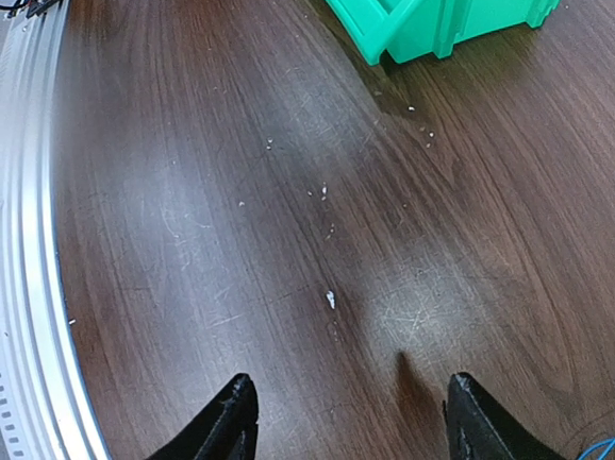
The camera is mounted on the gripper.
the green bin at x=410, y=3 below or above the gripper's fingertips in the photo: Above
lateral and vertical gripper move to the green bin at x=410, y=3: Right by 32mm / up by 116mm
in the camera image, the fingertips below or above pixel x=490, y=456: Above
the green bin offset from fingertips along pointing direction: 135mm
